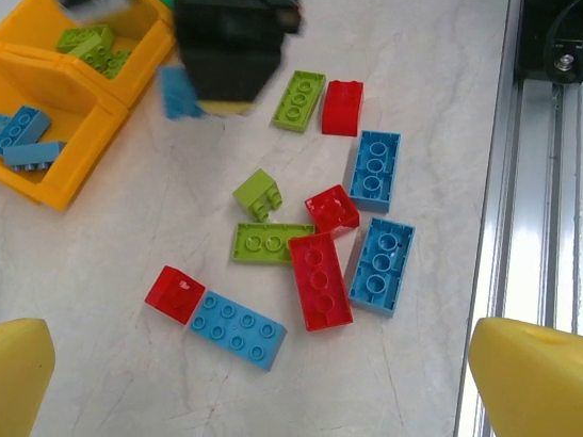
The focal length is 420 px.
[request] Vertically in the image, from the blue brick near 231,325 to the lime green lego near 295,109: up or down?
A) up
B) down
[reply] A
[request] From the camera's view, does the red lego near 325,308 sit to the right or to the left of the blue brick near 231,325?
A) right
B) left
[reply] A
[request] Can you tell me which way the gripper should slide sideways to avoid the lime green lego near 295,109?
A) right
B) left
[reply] B
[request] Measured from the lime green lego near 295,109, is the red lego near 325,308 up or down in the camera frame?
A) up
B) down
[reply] B
